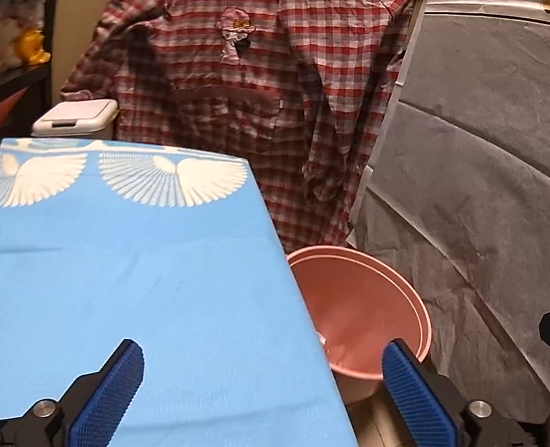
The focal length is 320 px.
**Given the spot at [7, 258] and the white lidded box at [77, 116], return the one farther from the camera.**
the white lidded box at [77, 116]

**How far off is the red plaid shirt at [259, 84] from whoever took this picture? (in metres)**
0.743 m

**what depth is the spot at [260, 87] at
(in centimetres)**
74.3 cm

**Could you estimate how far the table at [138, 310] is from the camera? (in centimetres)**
28.6 cm

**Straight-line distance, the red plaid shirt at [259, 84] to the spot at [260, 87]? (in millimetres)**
9 mm

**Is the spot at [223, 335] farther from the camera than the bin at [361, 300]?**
no

